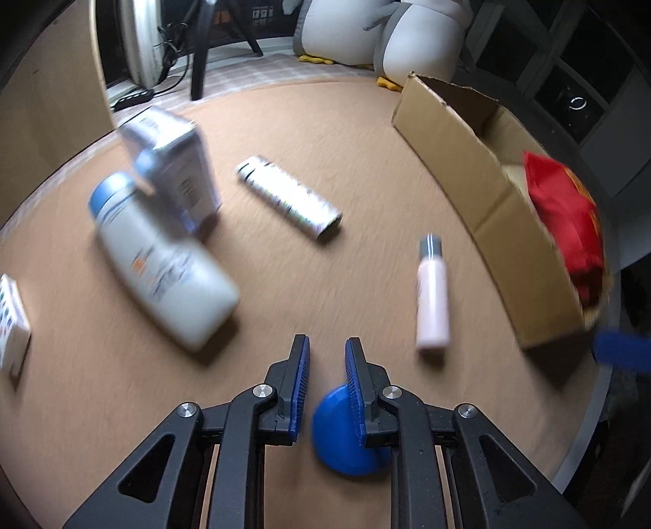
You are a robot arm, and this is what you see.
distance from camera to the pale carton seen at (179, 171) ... 105 millimetres
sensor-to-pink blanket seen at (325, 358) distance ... no pink blanket in view
